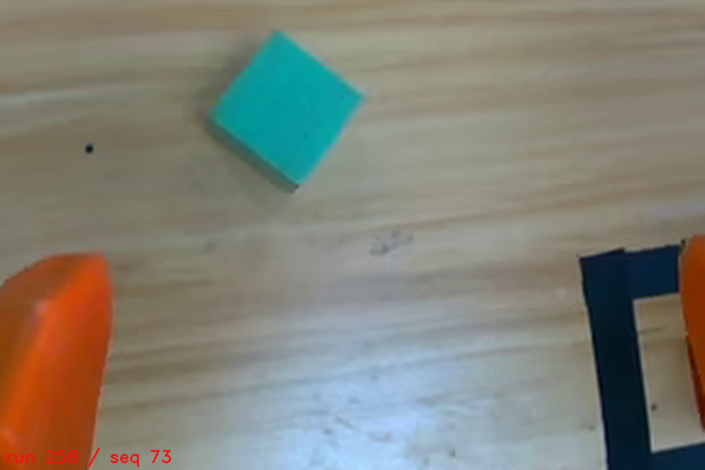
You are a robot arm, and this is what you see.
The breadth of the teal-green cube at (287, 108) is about 4.3 cm.
